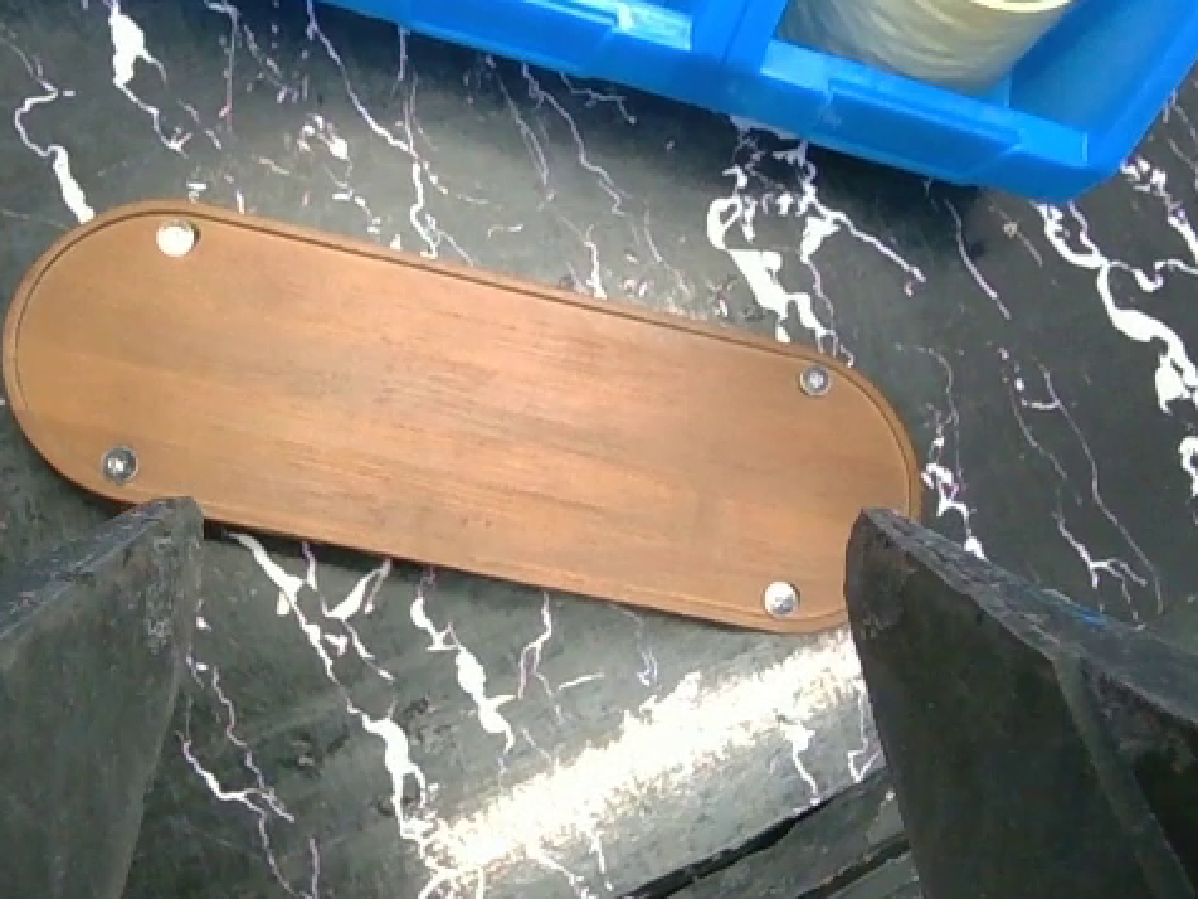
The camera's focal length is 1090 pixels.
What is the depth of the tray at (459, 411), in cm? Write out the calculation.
True span ≈ 9.9 cm
Opposite edges: (430, 563), (491, 274)
Span in the image = √((491 − 430)² + (563 − 274)²) = 295 px
Depth = focal length × true span / span in the image = 1090 × 9.9 / 295 = 36.6 cm
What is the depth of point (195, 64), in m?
0.397
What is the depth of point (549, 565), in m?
0.352
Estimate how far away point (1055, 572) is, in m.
0.415
